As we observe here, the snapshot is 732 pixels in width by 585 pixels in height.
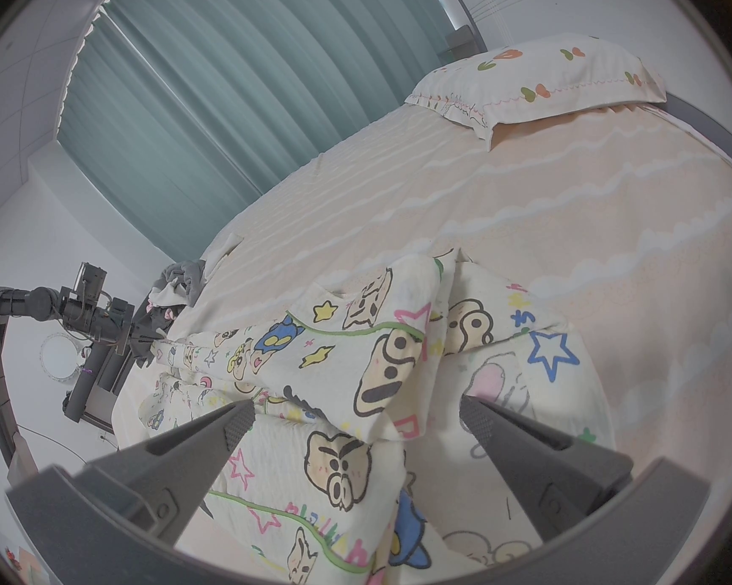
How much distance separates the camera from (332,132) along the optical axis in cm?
118.1

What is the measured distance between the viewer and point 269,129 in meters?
1.142

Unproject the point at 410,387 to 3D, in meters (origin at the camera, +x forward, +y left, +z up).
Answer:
(0.090, -0.020, -0.041)

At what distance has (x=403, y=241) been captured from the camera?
20.2 cm

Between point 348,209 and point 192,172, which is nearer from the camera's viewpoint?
point 348,209

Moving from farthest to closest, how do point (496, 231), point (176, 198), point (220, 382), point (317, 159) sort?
point (176, 198) > point (317, 159) > point (220, 382) > point (496, 231)

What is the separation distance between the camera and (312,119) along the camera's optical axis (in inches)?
43.80

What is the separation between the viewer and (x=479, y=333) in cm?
10.2

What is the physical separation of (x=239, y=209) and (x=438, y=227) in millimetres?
1901

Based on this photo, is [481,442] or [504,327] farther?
[504,327]

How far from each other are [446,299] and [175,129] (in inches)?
81.99

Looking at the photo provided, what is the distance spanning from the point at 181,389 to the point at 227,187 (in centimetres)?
176.3

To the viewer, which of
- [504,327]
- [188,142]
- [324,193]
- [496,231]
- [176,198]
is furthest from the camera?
[176,198]

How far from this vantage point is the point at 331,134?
118.7 centimetres

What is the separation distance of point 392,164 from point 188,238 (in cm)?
240.2

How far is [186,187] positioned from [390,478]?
2.241 m

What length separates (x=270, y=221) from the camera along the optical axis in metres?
0.576

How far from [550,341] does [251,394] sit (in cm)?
22.6

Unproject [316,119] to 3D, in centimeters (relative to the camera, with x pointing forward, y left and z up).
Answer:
(111.5, 28.9, 106.6)

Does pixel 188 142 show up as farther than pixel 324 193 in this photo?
Yes

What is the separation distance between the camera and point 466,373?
0.108 metres

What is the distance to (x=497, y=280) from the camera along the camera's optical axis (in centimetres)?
11.3

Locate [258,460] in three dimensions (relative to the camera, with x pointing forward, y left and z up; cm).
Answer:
(10.0, 6.2, -10.0)
